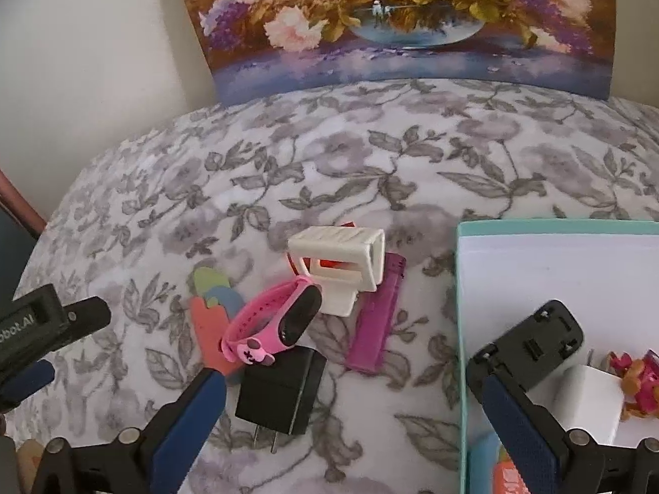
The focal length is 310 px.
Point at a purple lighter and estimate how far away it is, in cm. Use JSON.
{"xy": [378, 313], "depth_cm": 18.9}
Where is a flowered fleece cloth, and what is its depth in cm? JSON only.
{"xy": [296, 167], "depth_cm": 28.3}
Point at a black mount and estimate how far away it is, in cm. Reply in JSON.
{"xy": [535, 343], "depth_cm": 14.0}
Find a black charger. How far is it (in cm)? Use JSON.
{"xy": [283, 390], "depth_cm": 15.8}
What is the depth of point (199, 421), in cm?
8.2
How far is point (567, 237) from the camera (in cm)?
17.7
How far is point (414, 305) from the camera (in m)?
0.20
